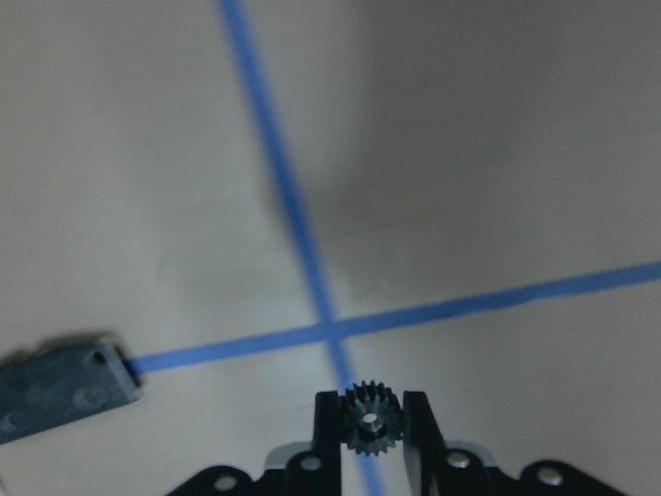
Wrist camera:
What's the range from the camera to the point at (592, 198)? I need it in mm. I'd say 222 mm.
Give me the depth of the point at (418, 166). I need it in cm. Around 21.8 cm.
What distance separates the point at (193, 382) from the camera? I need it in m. 0.250 m from the camera.
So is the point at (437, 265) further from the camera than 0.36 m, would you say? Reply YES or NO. NO
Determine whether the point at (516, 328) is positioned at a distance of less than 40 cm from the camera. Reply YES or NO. YES
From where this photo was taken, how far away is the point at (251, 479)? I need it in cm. It's roughly 11.1 cm from the lens.
